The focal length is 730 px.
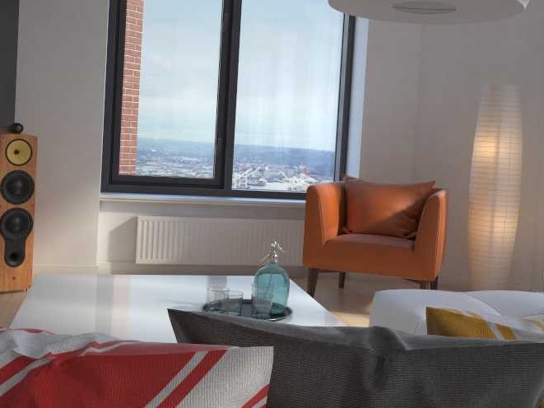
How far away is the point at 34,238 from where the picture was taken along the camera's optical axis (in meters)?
5.25

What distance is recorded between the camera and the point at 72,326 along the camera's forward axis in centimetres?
236

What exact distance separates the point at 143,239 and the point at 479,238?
2420 mm

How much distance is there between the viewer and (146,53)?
226 inches

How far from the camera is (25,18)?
5.09 m

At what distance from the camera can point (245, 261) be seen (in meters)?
5.62

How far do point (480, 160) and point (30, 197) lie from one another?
300 centimetres

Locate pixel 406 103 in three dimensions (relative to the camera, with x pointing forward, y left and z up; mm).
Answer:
(5726, -1065, 800)

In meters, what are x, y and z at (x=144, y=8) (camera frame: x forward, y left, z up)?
(5.69, 0.99, 1.52)

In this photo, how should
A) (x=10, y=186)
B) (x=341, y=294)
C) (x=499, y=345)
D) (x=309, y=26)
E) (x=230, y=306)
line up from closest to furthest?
(x=499, y=345) → (x=230, y=306) → (x=10, y=186) → (x=341, y=294) → (x=309, y=26)

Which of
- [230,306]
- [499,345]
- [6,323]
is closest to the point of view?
[499,345]

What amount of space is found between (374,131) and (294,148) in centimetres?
73

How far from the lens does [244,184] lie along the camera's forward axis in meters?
5.99

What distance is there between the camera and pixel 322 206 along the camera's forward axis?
4.73 meters

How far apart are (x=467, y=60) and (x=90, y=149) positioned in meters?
2.90

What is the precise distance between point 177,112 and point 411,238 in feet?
7.11

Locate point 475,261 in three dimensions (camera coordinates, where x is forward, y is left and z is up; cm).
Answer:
(505, -142, -41)

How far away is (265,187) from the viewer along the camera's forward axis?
6.03 metres

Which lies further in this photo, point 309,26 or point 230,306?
point 309,26

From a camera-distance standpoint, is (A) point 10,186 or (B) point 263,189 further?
(B) point 263,189

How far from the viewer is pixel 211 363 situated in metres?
0.87

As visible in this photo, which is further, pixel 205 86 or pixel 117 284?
pixel 205 86

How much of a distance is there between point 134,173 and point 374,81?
2.02 metres
